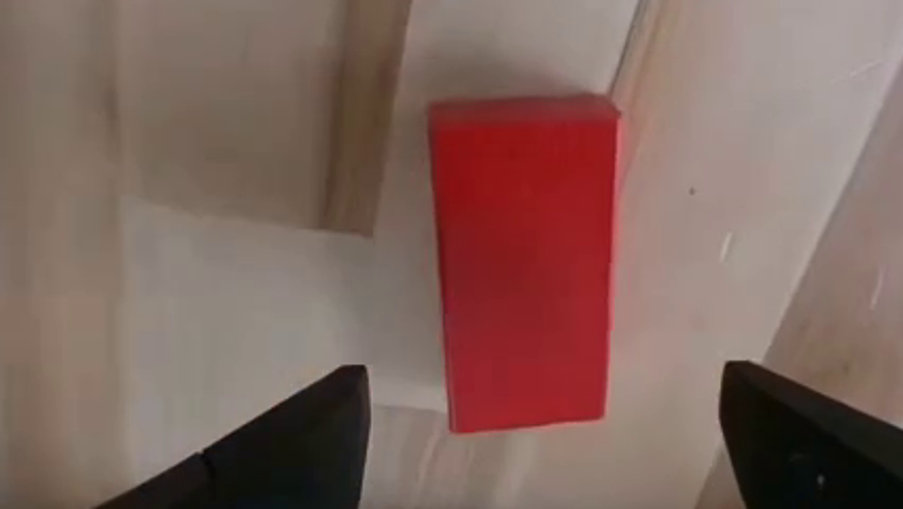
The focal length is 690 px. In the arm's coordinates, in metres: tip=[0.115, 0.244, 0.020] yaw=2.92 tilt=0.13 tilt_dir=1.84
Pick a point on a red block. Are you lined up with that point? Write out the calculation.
Red block: pixel (526, 261)
Going straight down, the gripper lands at: (543, 335)
Error right in the picture ~ -0.003 m
Error up in the picture ~ 0.015 m
Picture right, in the arm's axes = (cos(yaw), sin(yaw)) = (cos(2.92), sin(2.92)) = (-0.976, 0.220)
Picture up, in the arm's axes = (-sin(yaw), cos(yaw)) = (-0.220, -0.976)
Move = error right * picture right + error up * picture up = -0.003 * (-0.976, 0.220) + 0.015 * (-0.220, -0.976) = (0.000, -0.015) m
Target = tip + move = (0.115, 0.244) + (0.000, -0.015) = (0.115, 0.229) m
Distance to move = sqrt(0.000**2 + (-0.015)**2) = 0.015 m
Lined up (within 0.02 m)? 0.015 < 0.02, so yes
